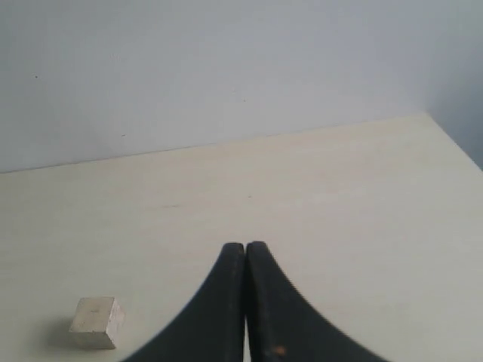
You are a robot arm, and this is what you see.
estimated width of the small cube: 0.046 meters
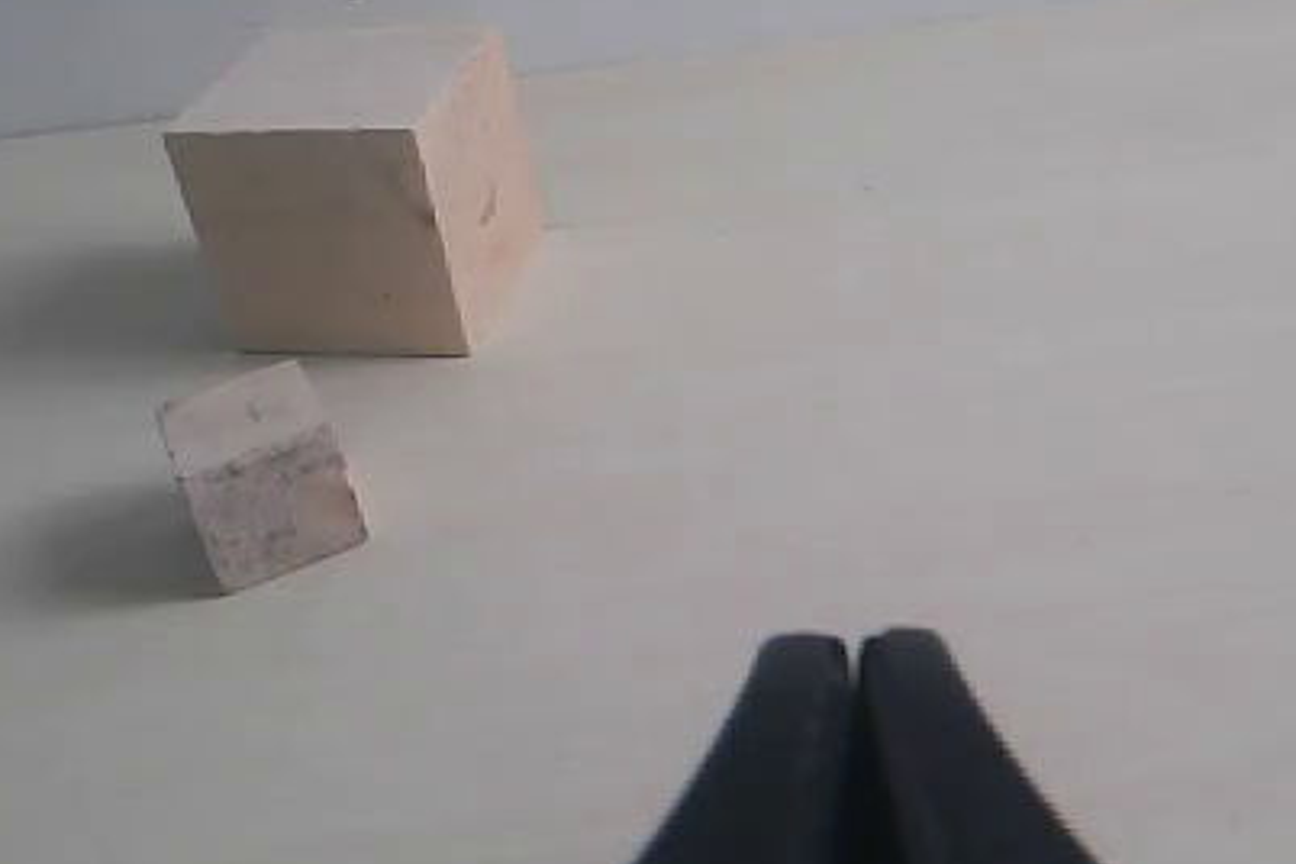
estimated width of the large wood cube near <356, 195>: 0.110 meters
